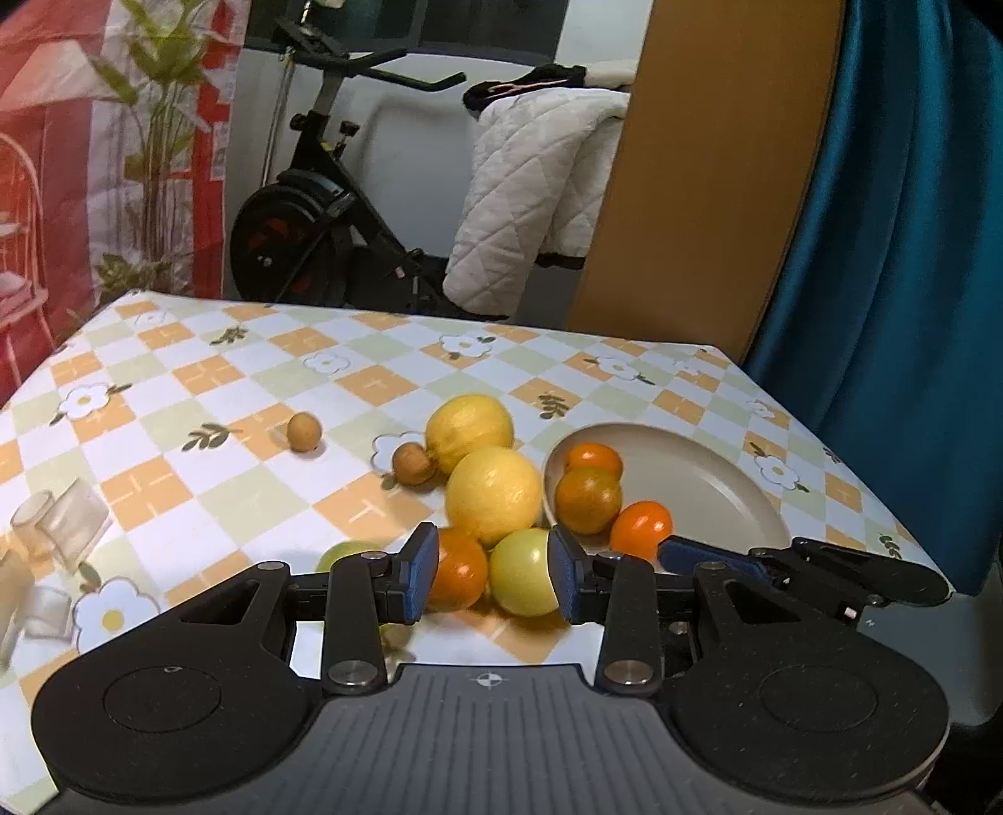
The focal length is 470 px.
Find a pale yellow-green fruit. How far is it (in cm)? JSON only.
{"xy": [523, 579], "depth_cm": 22.3}
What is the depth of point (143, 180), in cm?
66.0
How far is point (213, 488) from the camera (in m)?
0.264
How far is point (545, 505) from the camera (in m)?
0.278
